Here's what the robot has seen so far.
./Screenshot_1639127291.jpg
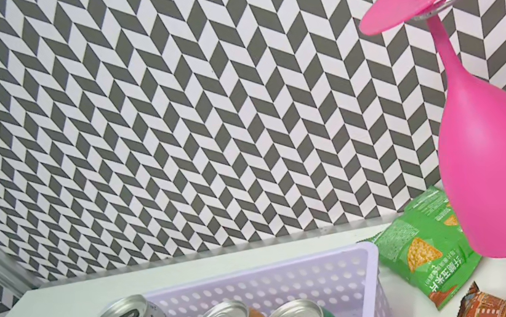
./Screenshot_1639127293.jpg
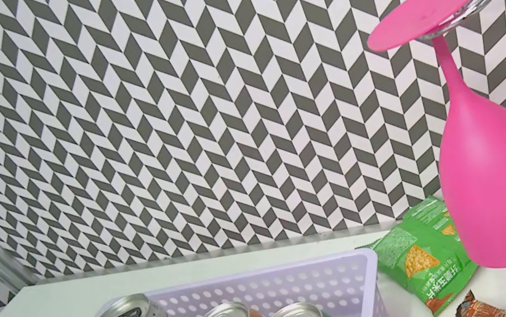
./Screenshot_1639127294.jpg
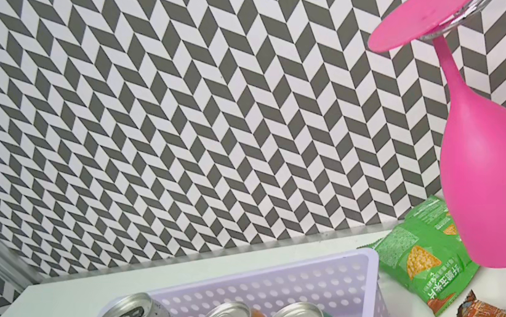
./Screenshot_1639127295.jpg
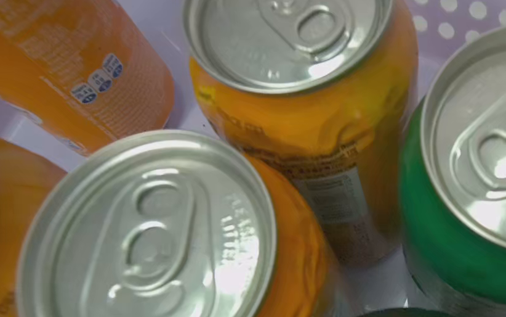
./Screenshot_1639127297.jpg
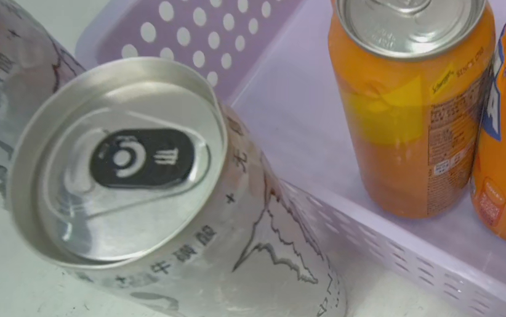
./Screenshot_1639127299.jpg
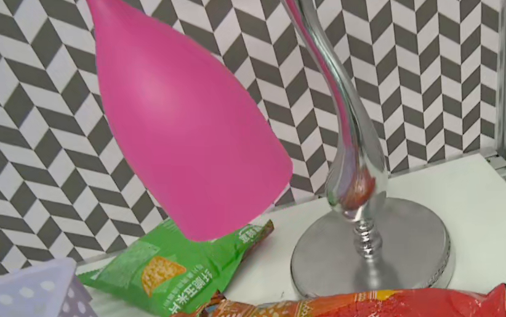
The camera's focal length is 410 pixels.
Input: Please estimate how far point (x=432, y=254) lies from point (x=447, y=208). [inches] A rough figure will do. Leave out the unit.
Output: 4
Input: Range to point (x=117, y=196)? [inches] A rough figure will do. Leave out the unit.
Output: 20
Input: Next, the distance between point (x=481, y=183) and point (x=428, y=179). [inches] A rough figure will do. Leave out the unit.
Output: 2
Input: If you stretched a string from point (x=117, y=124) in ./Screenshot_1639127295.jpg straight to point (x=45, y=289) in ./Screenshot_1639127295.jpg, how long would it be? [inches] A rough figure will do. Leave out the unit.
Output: 6
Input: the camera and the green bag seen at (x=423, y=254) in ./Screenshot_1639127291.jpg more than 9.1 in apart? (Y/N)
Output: Y
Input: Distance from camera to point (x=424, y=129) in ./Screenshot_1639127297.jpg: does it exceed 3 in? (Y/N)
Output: Y
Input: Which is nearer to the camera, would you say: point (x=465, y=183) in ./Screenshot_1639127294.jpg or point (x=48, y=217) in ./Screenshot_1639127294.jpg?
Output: point (x=465, y=183) in ./Screenshot_1639127294.jpg
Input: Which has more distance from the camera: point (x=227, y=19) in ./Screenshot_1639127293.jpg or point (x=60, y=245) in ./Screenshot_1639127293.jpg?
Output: point (x=60, y=245) in ./Screenshot_1639127293.jpg
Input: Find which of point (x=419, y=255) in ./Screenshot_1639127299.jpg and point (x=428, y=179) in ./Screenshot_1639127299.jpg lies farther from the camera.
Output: point (x=428, y=179) in ./Screenshot_1639127299.jpg
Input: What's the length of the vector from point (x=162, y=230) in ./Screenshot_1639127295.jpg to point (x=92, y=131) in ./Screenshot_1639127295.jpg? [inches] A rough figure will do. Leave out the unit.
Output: 6
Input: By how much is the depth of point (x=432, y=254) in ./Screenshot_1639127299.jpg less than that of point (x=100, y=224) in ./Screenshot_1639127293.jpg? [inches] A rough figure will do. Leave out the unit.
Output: 17
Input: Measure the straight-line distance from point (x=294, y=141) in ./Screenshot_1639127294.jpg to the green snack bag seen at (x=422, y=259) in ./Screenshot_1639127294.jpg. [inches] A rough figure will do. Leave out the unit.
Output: 8
